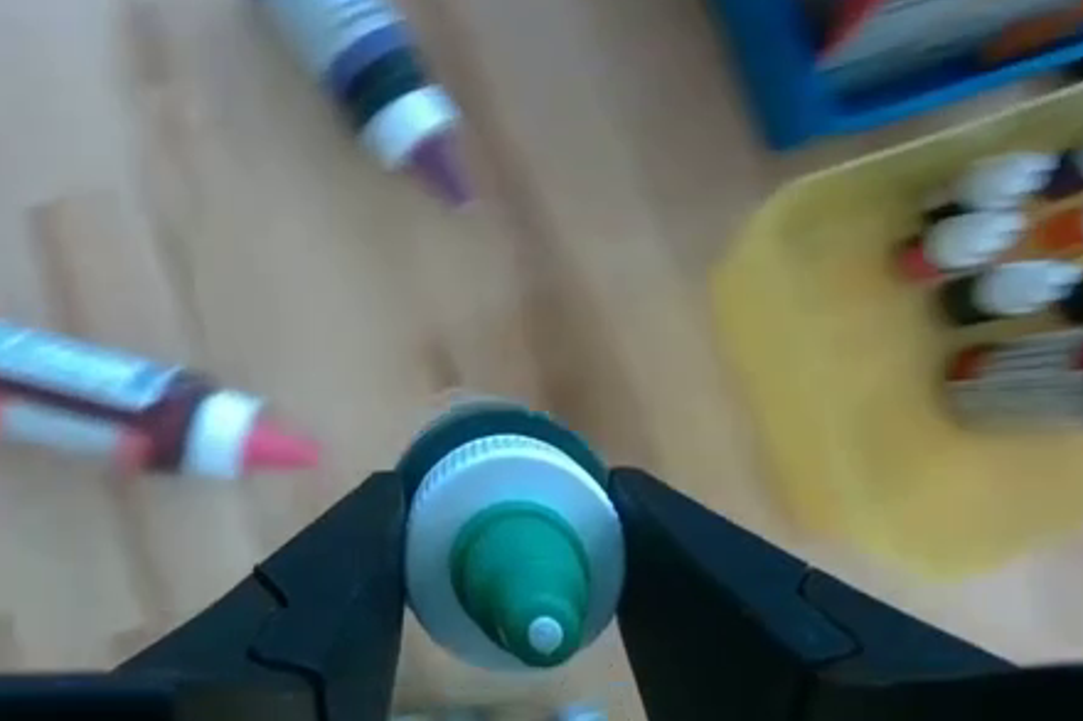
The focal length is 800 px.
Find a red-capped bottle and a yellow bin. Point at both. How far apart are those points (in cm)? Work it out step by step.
Red-capped bottle: pixel (65, 394), depth ~ 24.9 cm
Yellow bin: pixel (946, 495), depth ~ 30.0 cm
Difference across the image ~ 31.0 cm
Depth difference = 30.0 - 24.9 = 5.1 cm
Straight-line distance = sqrt(difference across the image**2 + depth difference**2) = sqrt(31.0**2 + 5.1**2) = 31.4 cm
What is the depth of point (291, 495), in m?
0.285
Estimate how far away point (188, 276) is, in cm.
29.1
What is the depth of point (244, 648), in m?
0.061
